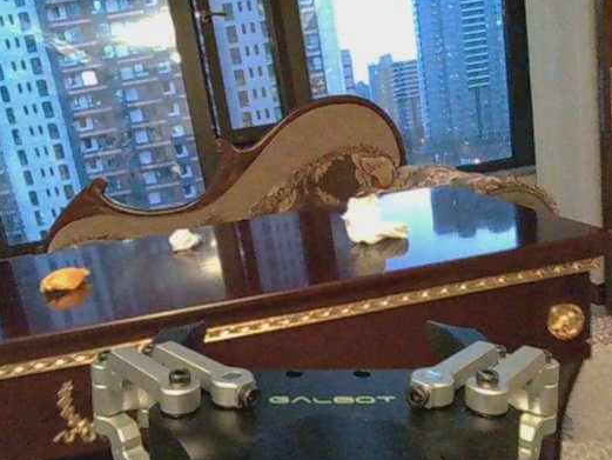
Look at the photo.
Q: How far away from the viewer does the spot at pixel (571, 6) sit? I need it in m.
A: 1.75
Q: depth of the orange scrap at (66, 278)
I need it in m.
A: 0.58
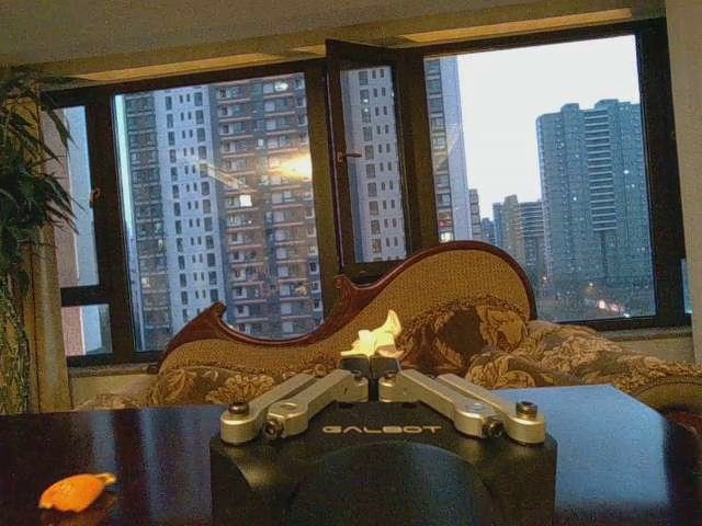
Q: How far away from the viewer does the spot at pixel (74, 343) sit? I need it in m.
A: 2.46
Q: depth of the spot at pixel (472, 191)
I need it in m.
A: 2.35
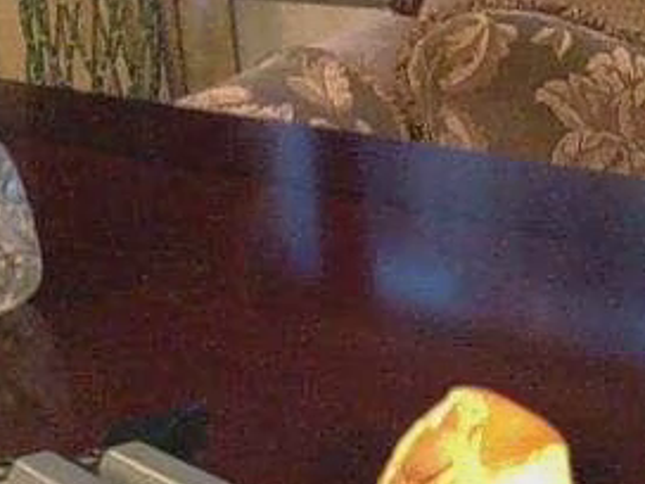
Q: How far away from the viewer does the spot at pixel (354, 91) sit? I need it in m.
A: 1.28
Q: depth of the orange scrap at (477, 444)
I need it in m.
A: 0.21
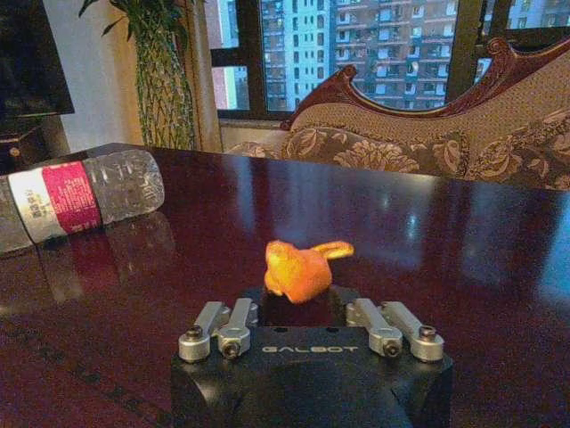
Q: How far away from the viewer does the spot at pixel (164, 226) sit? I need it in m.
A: 0.32
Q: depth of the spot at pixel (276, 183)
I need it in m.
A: 0.41
